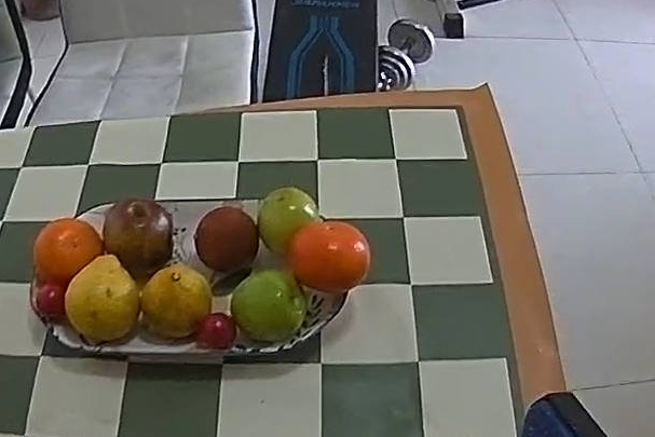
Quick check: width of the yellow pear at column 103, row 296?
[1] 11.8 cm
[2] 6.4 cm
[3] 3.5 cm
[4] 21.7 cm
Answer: [2] 6.4 cm
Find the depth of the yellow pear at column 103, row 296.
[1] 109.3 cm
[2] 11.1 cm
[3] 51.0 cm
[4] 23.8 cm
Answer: [3] 51.0 cm
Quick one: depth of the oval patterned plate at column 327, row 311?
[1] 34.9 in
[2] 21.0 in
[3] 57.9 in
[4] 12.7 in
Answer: [2] 21.0 in
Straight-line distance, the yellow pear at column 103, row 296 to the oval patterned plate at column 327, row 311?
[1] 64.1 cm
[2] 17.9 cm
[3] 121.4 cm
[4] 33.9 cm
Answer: [2] 17.9 cm
